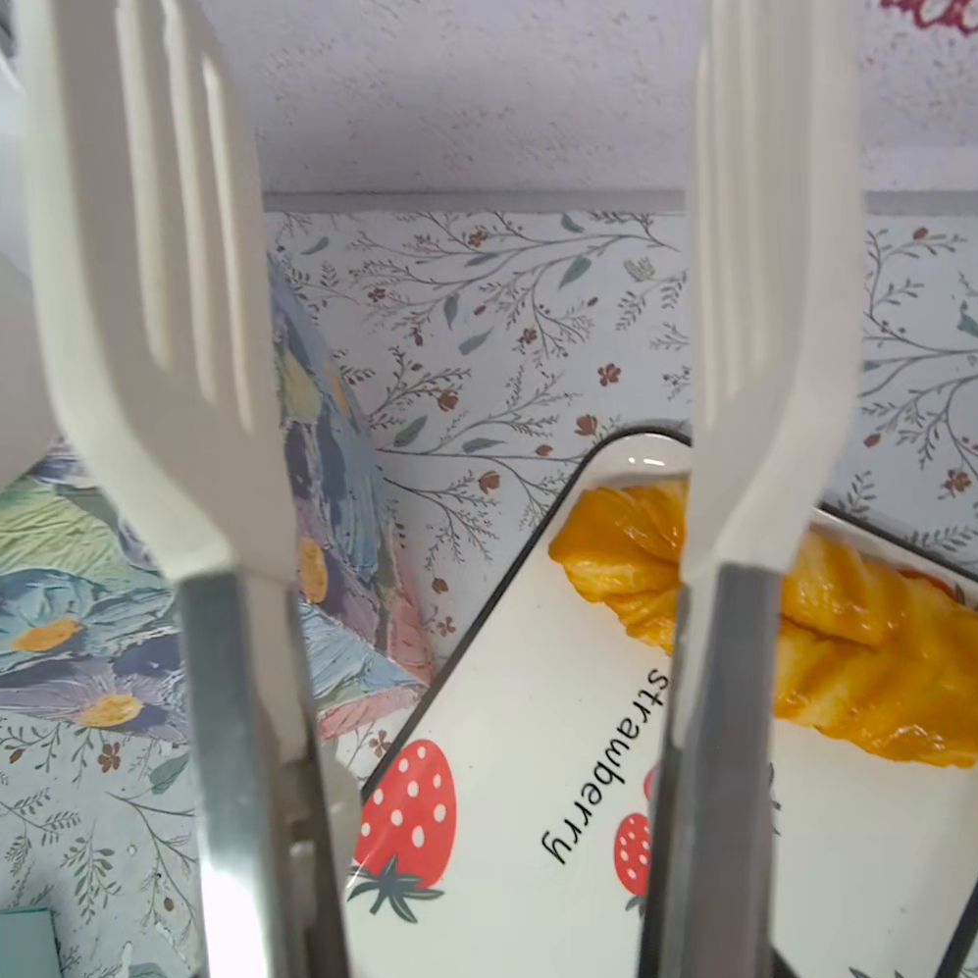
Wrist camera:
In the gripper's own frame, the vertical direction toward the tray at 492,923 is down.
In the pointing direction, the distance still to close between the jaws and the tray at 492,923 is 0.15 m.
